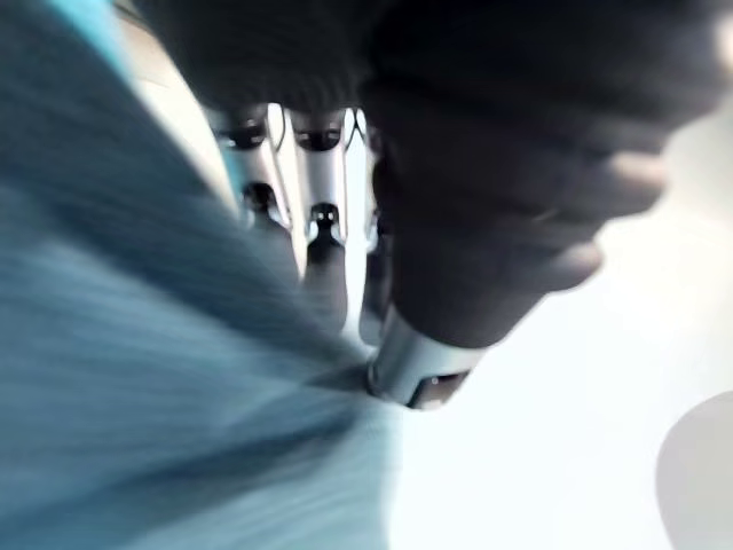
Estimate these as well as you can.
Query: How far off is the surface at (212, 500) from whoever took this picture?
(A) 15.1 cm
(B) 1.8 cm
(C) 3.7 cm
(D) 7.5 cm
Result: D
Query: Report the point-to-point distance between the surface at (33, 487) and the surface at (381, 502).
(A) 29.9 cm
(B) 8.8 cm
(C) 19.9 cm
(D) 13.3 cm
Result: B
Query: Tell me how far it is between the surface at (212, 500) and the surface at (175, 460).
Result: 1.6 cm
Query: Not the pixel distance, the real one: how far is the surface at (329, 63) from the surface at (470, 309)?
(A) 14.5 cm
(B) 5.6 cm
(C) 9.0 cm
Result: B
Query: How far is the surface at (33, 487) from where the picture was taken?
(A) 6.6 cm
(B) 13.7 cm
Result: A
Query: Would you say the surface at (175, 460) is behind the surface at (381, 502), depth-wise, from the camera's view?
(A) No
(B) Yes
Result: A
